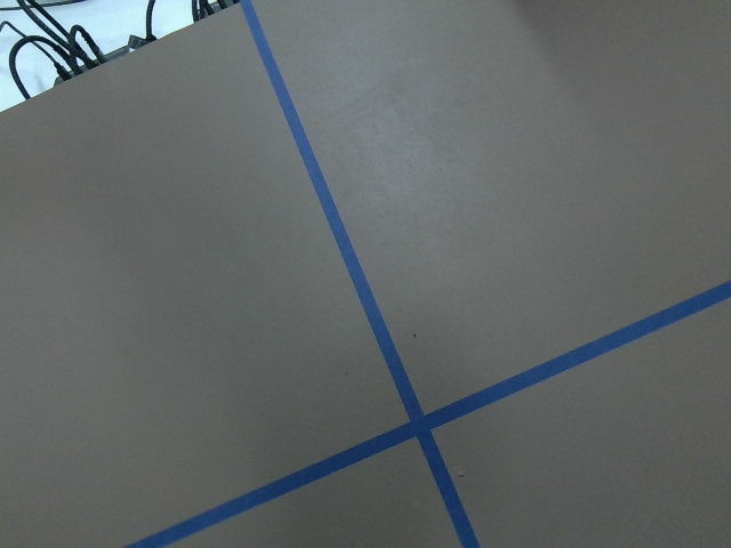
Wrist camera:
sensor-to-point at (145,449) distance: 37.7 cm
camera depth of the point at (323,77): 44.5 cm
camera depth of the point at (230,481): 36.2 cm
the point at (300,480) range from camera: 35.6 cm
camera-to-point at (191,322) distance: 39.9 cm
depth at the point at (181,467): 37.0 cm
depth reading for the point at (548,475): 33.6 cm
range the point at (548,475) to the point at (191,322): 27.2 cm
